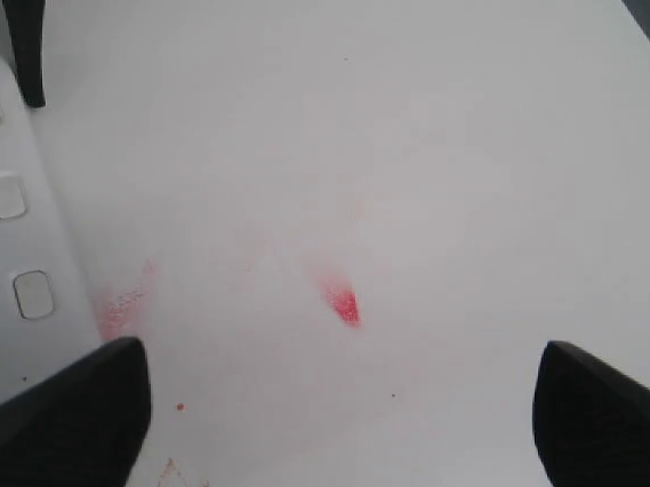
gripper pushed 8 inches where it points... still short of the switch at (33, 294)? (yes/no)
no

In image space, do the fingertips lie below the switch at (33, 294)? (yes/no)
yes

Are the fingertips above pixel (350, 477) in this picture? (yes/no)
yes

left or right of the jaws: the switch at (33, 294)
left

